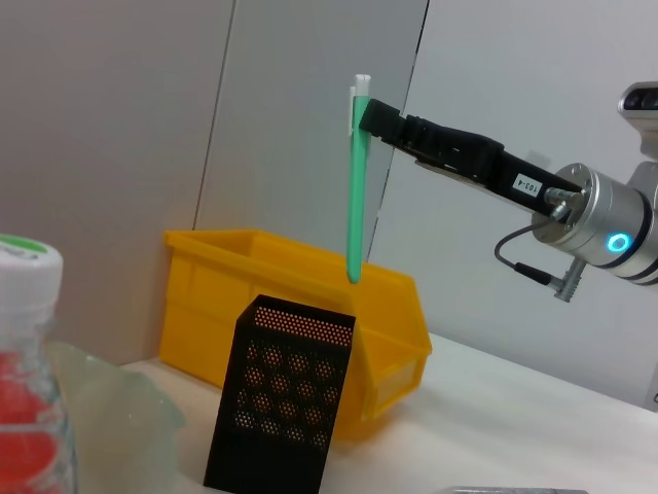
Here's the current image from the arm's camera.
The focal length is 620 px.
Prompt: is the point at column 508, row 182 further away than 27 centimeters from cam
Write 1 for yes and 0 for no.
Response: 1

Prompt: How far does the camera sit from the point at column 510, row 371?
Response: About 79.4 centimeters.

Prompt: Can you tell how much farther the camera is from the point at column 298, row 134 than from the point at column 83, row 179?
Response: About 22.6 centimeters.

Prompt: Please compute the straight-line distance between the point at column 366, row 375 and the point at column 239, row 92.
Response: About 28.7 centimeters.

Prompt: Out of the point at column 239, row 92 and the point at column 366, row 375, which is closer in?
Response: The point at column 366, row 375.

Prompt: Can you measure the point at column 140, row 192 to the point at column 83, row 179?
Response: About 5.7 centimeters.

